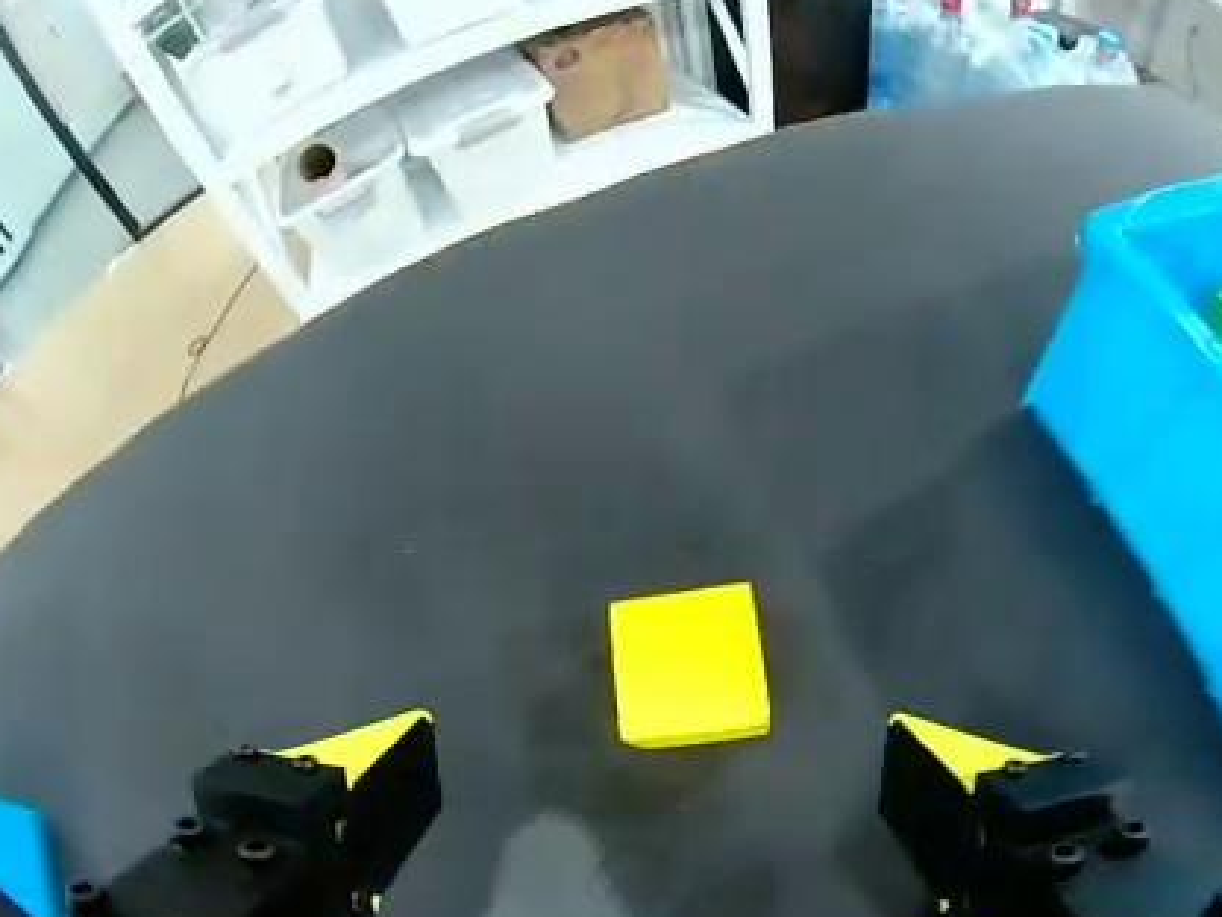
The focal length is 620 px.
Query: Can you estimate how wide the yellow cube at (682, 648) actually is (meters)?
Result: Roughly 0.030 m.
